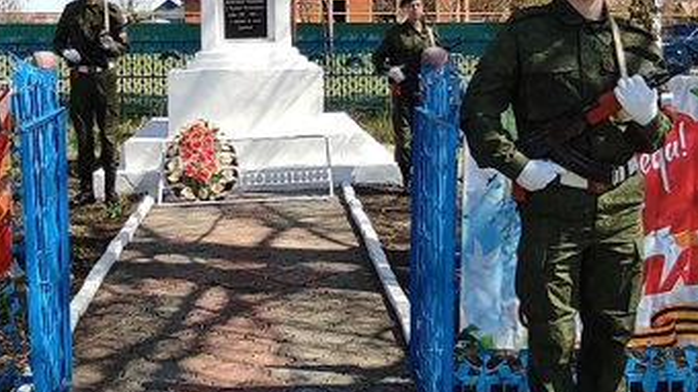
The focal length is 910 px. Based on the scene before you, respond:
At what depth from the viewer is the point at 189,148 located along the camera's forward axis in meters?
8.35

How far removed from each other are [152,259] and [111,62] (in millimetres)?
2485

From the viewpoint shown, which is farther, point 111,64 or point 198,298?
point 111,64

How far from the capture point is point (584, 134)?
3.33 meters

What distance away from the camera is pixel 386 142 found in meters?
12.8

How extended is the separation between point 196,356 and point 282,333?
0.54 meters

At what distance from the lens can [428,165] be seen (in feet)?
12.9

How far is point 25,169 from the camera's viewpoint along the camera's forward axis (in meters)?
3.33

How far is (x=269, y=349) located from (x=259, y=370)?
0.28 meters

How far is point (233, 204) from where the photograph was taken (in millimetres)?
8299

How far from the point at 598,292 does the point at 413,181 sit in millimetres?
1059

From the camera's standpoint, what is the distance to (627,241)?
3411 mm

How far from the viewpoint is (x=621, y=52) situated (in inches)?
130

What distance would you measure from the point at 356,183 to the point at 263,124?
122 centimetres

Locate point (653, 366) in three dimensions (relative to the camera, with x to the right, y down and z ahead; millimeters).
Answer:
(1365, 760, 4275)

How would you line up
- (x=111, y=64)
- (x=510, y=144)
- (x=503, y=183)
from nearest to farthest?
(x=510, y=144)
(x=503, y=183)
(x=111, y=64)

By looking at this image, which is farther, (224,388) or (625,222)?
(224,388)

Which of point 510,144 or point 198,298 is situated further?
point 198,298

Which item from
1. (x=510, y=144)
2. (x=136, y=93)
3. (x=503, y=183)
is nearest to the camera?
(x=510, y=144)

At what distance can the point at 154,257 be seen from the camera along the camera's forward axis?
21.4ft

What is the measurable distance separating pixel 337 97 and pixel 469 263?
40.4ft

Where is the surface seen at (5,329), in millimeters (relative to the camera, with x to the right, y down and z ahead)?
(-1922, 743, 5013)

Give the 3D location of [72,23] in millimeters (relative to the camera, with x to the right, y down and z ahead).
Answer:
(-2479, -1544, 7910)
